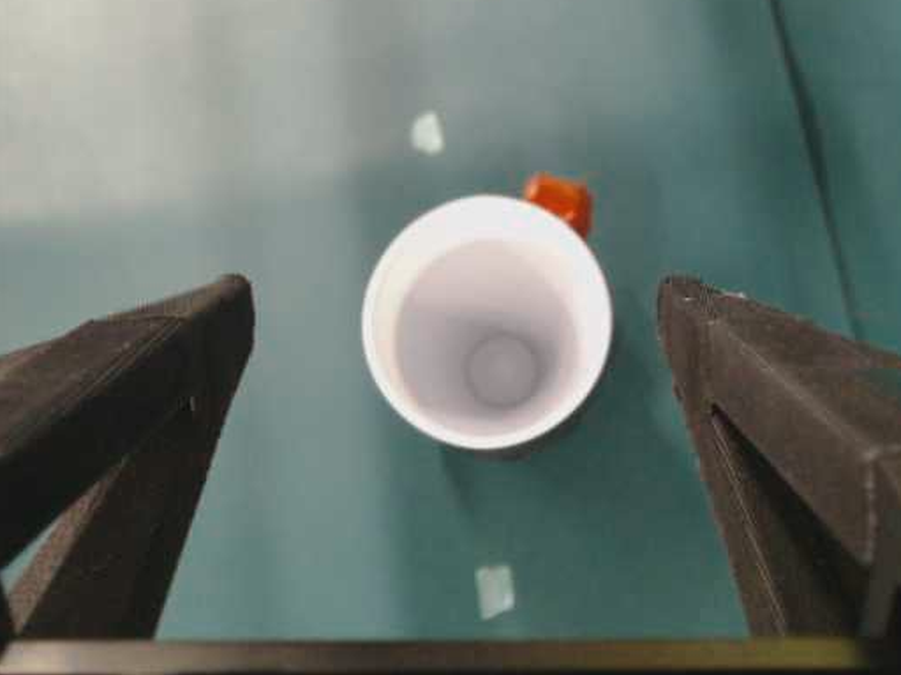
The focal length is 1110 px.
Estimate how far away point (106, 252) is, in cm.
45.6
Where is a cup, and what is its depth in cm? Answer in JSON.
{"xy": [487, 300], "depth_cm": 40.0}
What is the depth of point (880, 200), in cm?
44.1
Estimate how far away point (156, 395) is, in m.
0.092
